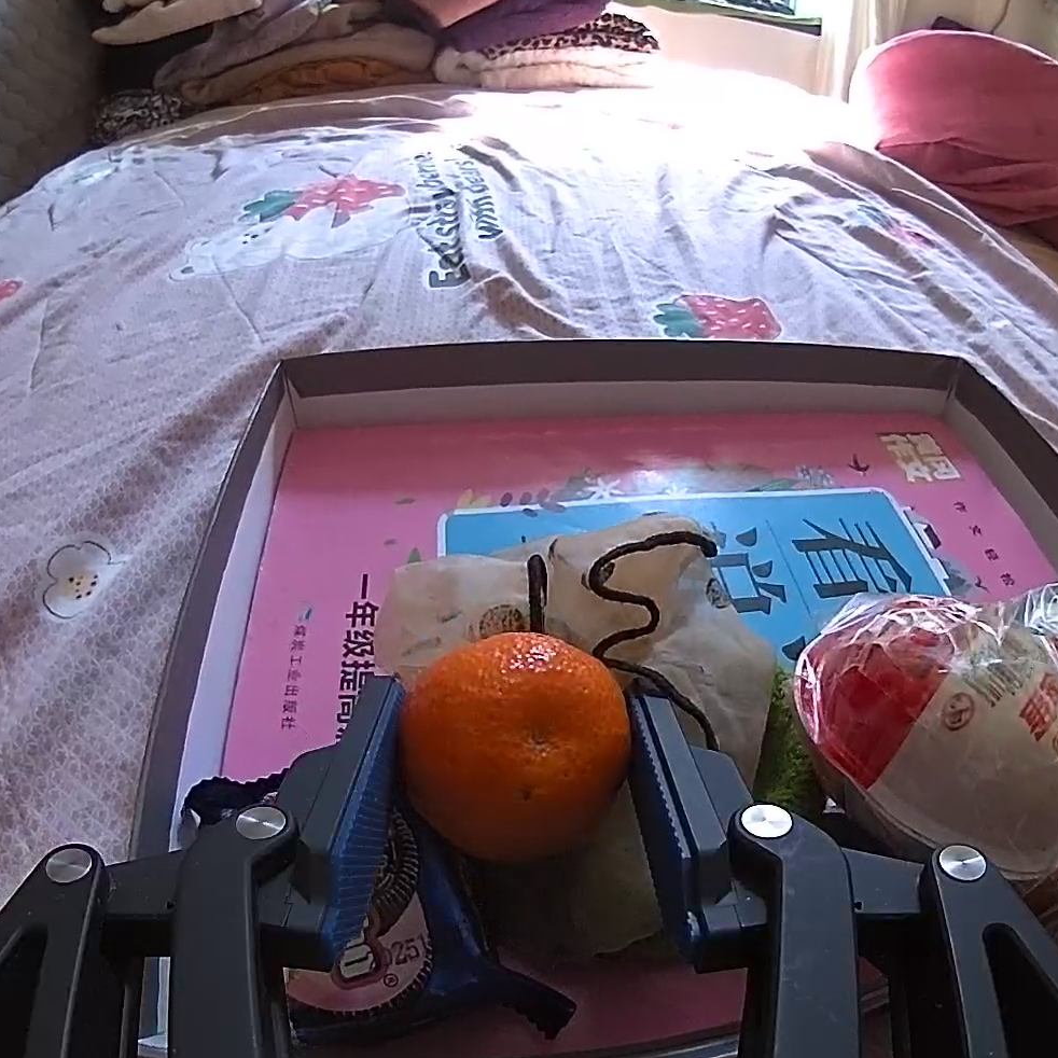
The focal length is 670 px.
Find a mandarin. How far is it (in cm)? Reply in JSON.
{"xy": [517, 743], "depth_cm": 9.7}
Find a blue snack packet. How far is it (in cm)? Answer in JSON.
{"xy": [412, 926], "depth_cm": 10.1}
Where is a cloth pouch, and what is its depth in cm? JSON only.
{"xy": [606, 603], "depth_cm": 12.2}
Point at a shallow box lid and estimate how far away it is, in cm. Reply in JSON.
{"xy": [615, 371], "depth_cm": 25.1}
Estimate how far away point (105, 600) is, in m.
0.18
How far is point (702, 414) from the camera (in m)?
0.26
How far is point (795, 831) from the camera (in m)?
0.07
